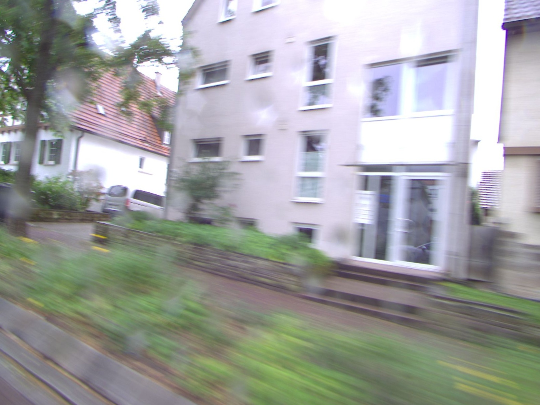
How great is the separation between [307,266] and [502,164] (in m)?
5.19

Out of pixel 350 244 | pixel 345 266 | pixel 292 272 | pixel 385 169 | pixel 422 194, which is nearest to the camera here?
pixel 292 272

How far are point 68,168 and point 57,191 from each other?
3880 millimetres

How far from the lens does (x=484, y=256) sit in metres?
7.84

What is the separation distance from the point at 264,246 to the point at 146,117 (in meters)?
5.91

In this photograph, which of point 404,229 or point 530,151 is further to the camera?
point 404,229

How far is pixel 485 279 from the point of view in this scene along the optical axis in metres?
7.81

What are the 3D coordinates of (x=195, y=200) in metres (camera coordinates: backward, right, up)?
(-9.25, -2.09, 0.04)

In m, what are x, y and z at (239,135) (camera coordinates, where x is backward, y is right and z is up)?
(-11.40, -1.04, 2.18)

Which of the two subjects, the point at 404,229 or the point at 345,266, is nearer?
the point at 345,266

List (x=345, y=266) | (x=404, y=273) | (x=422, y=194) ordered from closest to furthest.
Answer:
(x=404, y=273) → (x=345, y=266) → (x=422, y=194)

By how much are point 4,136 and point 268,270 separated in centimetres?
2191

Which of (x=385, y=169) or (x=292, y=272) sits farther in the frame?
(x=385, y=169)

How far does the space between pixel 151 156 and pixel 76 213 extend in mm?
8785

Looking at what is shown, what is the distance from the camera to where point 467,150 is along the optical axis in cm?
808

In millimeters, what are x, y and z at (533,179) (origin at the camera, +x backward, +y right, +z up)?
(-7730, 5819, 495)

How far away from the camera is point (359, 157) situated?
30.4 feet

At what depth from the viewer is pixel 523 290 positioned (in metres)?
7.61

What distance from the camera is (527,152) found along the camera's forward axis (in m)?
7.78

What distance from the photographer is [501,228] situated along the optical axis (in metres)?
7.85

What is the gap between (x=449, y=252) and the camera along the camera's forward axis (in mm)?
8026

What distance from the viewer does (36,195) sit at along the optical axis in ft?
41.5

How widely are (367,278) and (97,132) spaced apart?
1635 cm
